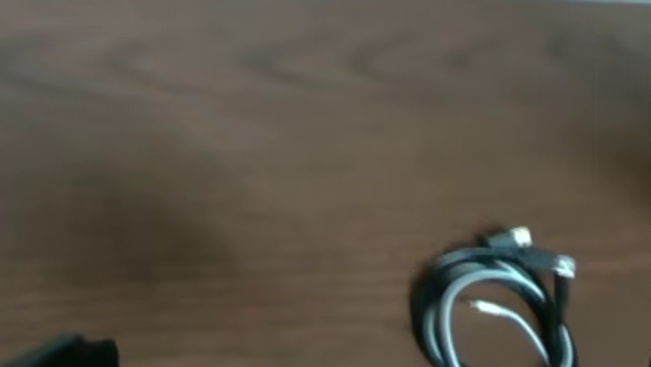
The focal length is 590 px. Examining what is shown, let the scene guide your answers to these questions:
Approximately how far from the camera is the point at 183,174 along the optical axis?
42.8 centimetres

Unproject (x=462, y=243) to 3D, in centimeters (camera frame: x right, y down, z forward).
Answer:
(10.8, 4.6, 45.4)

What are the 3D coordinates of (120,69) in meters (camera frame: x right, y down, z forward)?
(-0.155, -0.088, 0.464)

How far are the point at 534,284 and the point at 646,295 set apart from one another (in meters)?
0.12

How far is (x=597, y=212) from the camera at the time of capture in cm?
50.6

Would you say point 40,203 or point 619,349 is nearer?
point 40,203

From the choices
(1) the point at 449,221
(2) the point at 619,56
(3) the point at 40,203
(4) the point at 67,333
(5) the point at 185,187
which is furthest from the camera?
(2) the point at 619,56

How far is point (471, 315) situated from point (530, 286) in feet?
0.17

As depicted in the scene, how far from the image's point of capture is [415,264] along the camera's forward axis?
1.420 ft

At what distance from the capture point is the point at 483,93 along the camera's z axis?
0.55m

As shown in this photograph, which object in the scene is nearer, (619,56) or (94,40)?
(94,40)

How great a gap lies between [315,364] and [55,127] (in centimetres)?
24.1

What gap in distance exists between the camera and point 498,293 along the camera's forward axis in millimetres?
437

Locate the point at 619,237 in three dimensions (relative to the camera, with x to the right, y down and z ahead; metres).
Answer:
(0.260, 0.048, 0.496)

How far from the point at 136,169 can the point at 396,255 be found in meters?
0.19

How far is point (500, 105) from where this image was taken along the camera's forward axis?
548mm

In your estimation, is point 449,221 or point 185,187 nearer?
point 185,187

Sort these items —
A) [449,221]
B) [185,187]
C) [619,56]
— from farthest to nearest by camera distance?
[619,56] > [449,221] > [185,187]

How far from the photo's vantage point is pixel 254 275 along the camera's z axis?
15.77 inches

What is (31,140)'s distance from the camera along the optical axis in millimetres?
416

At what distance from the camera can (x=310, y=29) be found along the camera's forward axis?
538 mm

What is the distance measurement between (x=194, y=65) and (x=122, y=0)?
0.288 feet

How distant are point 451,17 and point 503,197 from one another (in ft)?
0.72
